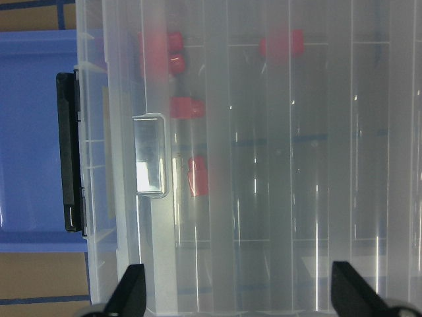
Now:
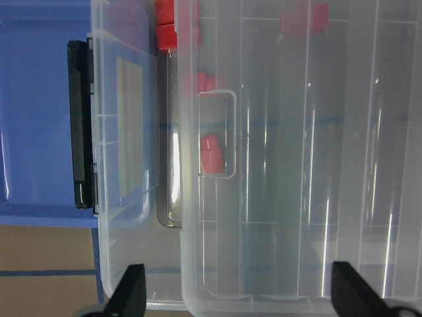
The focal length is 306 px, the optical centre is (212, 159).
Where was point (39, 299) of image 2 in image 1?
out of view
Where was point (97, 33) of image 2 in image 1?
[83, 65]
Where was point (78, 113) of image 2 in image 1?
[67, 140]
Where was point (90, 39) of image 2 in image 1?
[77, 71]
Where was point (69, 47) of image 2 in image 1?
[58, 79]
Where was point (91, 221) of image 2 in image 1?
[84, 245]
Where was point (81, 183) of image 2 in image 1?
[71, 206]
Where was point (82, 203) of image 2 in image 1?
[72, 226]
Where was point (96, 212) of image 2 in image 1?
[85, 235]
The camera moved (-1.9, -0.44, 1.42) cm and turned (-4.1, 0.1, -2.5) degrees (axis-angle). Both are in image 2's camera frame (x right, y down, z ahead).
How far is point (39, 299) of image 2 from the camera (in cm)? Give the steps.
Same point in image 1: out of view, so can't triangulate
Depth ≈ 51.8 cm
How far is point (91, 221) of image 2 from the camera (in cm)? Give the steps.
Same point in image 1: (84, 245)
Lens distortion: small
Without the rotation = (84, 245) rotated by (4.1, -0.1, 2.5) degrees = (82, 216)
Shift in x = 82 - 91 = -9 px, too small to triangulate
Depth ≈ 47.1 cm
